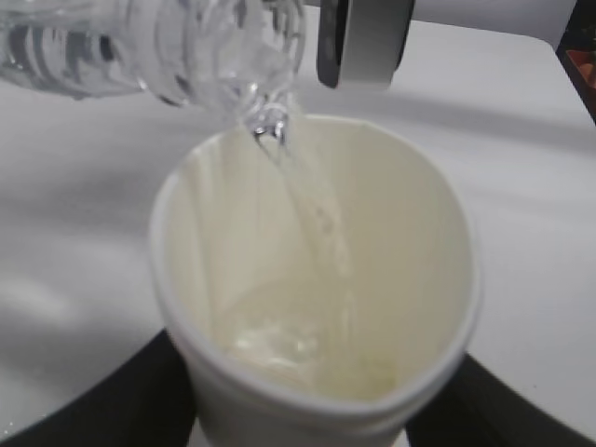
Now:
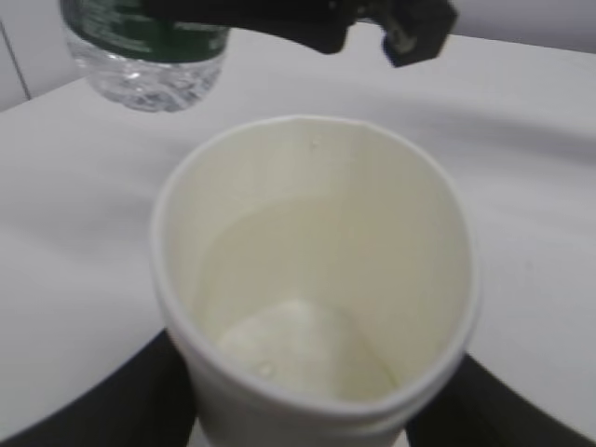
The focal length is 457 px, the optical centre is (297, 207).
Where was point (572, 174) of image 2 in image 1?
[427, 136]
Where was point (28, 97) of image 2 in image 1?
out of view
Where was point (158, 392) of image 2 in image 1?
on the gripper
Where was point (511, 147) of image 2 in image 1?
[375, 113]
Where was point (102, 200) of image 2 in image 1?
out of view
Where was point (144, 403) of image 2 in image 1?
on the gripper
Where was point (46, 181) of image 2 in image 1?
out of view
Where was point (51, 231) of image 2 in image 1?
out of view
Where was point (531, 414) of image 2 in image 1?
on the gripper
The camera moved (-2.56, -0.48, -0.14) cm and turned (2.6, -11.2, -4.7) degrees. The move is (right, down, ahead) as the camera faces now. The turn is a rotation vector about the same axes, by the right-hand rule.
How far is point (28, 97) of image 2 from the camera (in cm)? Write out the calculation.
In image 1: out of view, so can't triangulate
Depth by eye ≈ 43.7 cm
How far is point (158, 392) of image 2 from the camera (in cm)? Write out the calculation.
In image 1: it moves with the camera, so can't triangulate
Depth by eye ≈ 8.0 cm
